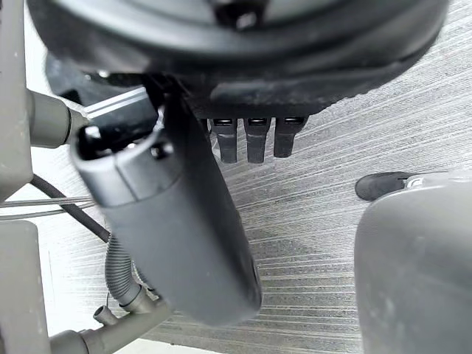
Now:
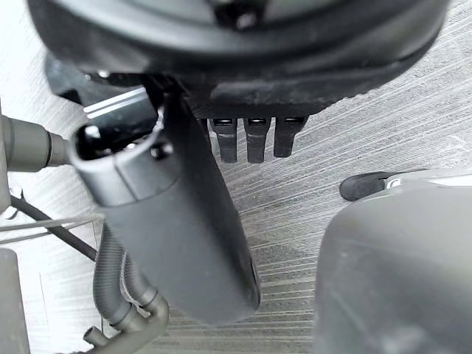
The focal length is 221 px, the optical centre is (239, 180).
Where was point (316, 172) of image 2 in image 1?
[332, 169]
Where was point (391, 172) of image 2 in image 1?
[412, 173]
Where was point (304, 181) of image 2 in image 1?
[318, 177]
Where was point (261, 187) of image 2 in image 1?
[273, 180]
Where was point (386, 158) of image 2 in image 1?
[406, 158]
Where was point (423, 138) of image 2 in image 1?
[448, 139]
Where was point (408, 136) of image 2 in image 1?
[432, 136]
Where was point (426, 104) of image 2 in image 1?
[454, 104]
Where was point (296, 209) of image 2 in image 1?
[308, 205]
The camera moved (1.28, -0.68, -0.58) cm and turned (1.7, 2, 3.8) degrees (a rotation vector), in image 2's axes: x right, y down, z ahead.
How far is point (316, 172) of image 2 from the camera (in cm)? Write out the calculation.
Same point in image 1: (332, 169)
Lens distortion: small
Corrected for the turn = (332, 169) rotated by (-1.7, -2, -3.8) degrees = (322, 170)
Parallax in x = 322 - 316 = 6 px, too small to triangulate
Depth ≈ 58.6 cm
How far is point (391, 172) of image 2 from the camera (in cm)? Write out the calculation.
Same point in image 1: (412, 173)
Lens distortion: small
Corrected for the turn = (412, 173) rotated by (-1.7, -2, -3.8) degrees = (399, 169)
Parallax in x = 399 - 391 = 8 px, too small to triangulate
Depth ≈ 50.8 cm
